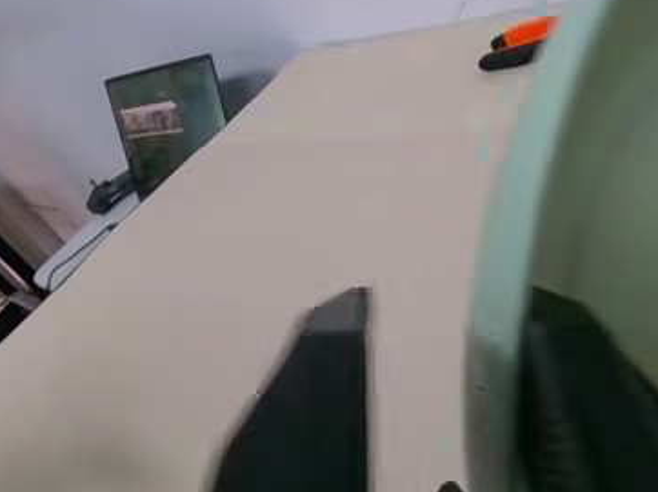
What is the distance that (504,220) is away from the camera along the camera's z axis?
0.080 metres

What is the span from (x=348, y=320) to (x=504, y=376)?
19mm

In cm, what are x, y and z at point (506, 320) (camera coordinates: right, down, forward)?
(2.0, 0.8, 7.9)

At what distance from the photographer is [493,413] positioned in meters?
0.080

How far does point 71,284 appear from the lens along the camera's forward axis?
0.715 metres

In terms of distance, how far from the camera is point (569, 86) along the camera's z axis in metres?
0.081

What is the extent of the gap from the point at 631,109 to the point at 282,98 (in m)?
0.686

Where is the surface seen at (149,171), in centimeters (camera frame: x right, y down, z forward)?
(-27.5, -11.5, 112.2)

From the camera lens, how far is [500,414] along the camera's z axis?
0.260ft

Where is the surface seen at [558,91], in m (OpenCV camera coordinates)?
(0.026, -0.018, 0.080)

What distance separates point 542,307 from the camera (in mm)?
80

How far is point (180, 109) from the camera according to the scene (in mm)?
1023

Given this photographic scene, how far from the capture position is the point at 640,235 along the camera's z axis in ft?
0.429

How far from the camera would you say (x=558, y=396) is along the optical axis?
0.070 metres
